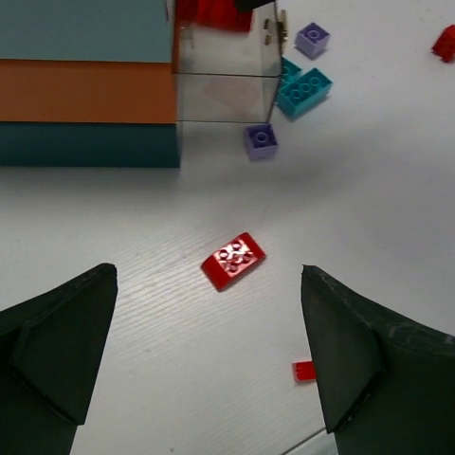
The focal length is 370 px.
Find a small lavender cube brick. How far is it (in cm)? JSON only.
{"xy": [313, 38], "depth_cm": 47.8}
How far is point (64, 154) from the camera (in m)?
0.385
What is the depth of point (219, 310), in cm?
36.7
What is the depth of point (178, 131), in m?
0.358
